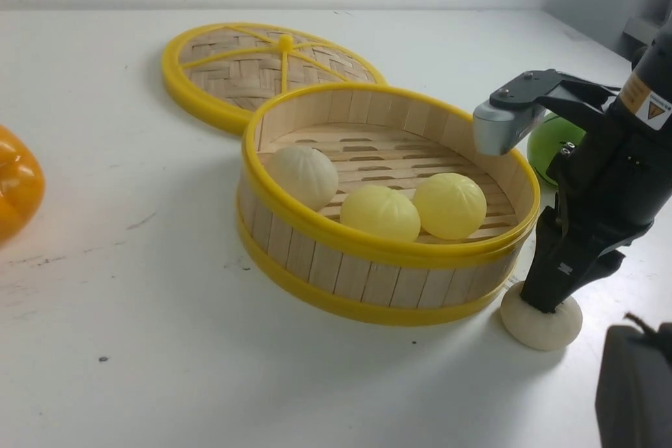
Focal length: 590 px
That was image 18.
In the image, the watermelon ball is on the right.
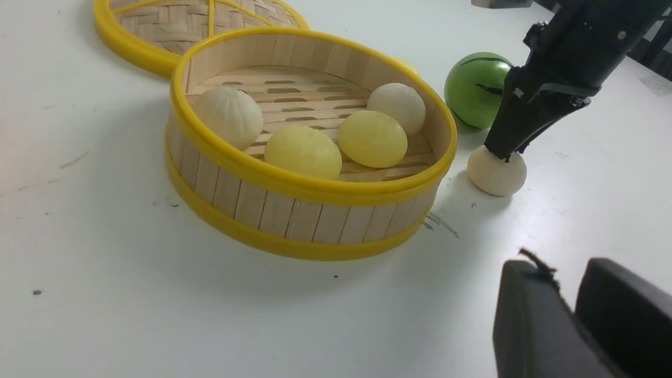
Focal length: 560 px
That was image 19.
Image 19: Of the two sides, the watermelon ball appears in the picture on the right.
